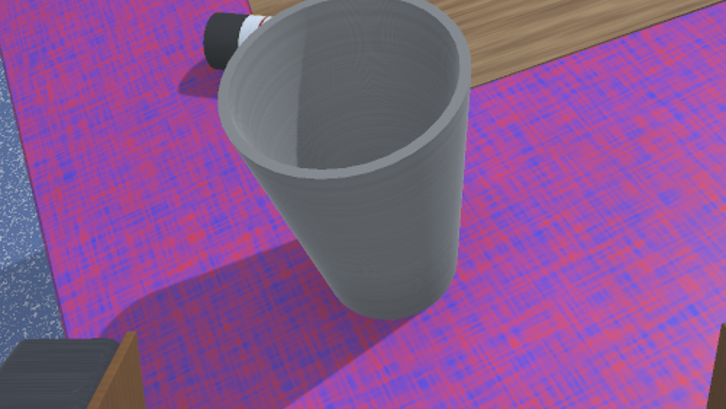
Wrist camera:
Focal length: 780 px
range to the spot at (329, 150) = 27.3 cm.
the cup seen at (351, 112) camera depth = 26.6 cm.
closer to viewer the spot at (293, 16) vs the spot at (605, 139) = The spot at (293, 16).
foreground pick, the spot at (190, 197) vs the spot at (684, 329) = The spot at (684, 329).
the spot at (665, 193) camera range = 29.0 cm.
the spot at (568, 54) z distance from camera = 33.7 cm.
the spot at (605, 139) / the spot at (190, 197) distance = 17.1 cm.
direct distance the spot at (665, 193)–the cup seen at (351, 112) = 12.1 cm.
